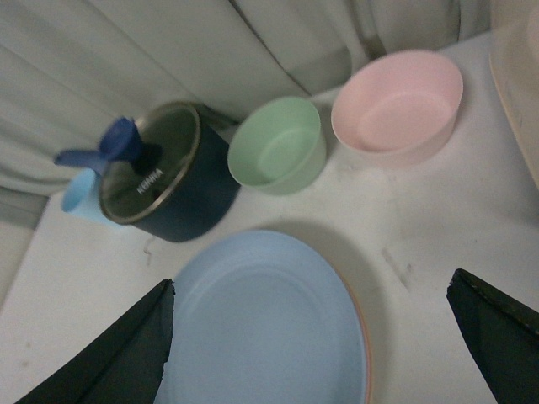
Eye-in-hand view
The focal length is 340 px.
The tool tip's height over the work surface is 20.5 cm.
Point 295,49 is 8.2 cm above the work surface.
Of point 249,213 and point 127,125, point 249,213 is lower.
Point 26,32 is 24.1 cm above the work surface.
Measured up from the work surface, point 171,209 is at 7.1 cm.
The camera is 29.3 cm above the work surface.
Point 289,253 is 2.9 cm above the work surface.
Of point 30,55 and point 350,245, point 30,55 is higher.
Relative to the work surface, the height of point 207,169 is 6.2 cm.
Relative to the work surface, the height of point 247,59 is 10.1 cm.
